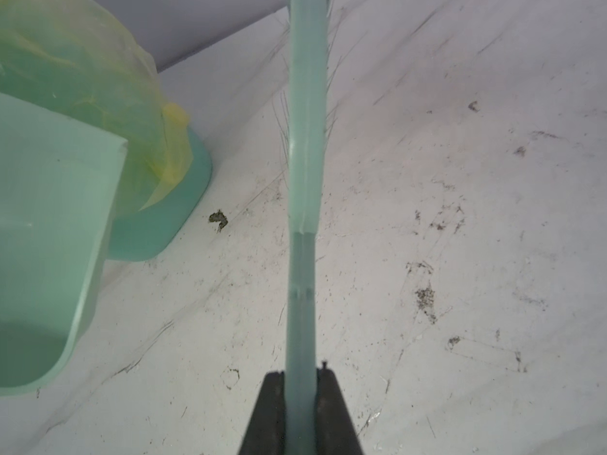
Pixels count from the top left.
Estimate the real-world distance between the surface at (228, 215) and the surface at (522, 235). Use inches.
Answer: 11.9 in
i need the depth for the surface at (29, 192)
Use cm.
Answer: 16.5 cm
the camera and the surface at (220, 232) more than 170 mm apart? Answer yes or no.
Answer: Yes
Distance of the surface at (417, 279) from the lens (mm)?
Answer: 291 mm
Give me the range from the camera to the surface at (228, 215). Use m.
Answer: 0.405 m
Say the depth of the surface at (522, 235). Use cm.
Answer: 26.1 cm
